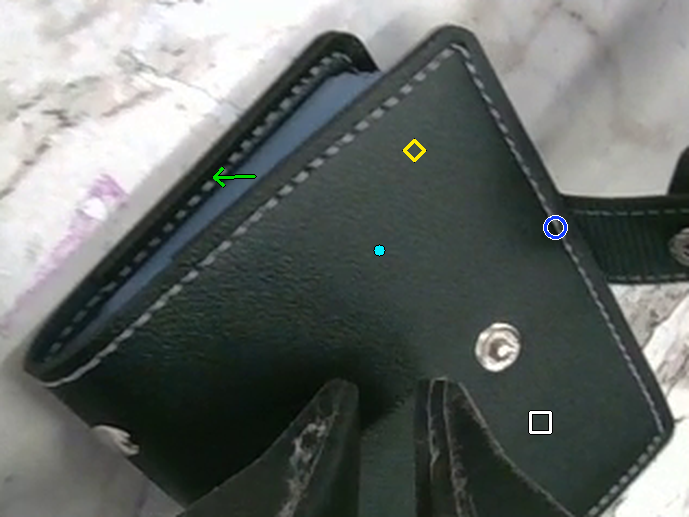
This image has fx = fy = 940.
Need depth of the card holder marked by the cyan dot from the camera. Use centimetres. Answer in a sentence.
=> From the viewpoint of this photo, the card holder marked by the cyan dot is 15.0 centimeters away.
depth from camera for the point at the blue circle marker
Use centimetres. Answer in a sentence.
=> The point at the blue circle marker appears at a camera distance of 16.3 centimeters.
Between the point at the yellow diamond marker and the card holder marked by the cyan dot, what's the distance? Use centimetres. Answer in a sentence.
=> Between the point at the yellow diamond marker and the card holder marked by the cyan dot, the distance is 1.7 centimeters.
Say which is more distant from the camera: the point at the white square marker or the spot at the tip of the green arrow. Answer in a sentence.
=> Ranking the point at the white square marker and the spot at the tip of the green arrow by depth, the farther comes out as the point at the white square marker.
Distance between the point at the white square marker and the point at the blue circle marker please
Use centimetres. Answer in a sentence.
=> A straight line from the point at the white square marker to the point at the blue circle marker would be 3.8 centimeters long.
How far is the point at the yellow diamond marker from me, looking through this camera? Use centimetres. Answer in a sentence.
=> The point at the yellow diamond marker appears at a camera distance of 14.8 centimeters.
